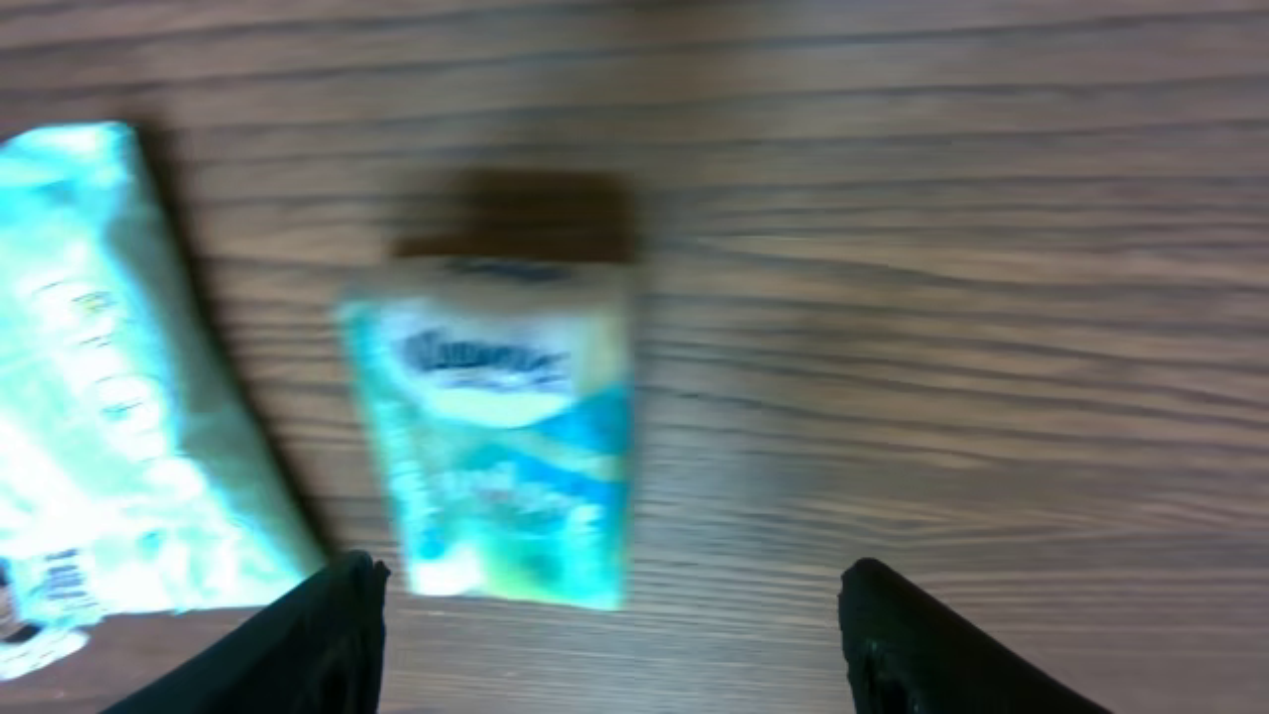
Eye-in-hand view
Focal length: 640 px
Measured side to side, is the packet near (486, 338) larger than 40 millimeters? Yes
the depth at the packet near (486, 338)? 11.1 centimeters
